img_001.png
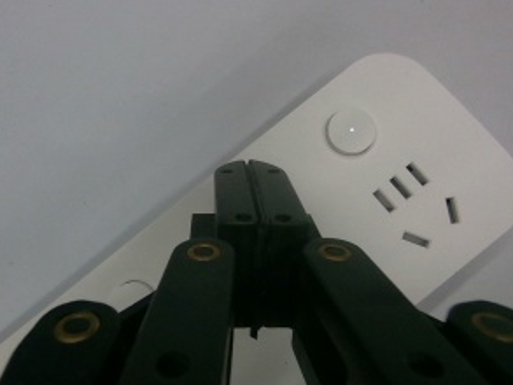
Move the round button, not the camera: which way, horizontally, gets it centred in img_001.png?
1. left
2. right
1. left
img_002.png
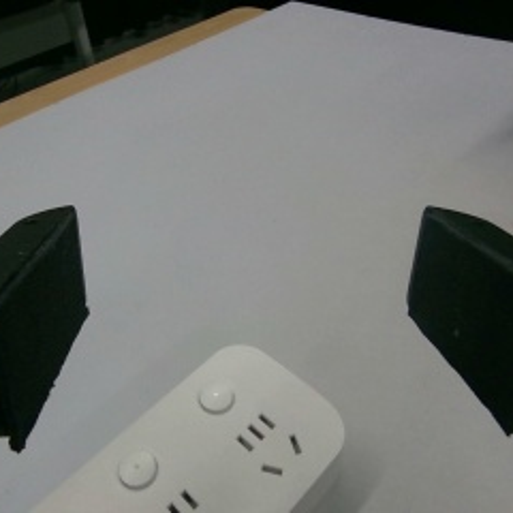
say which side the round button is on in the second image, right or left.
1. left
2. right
1. left
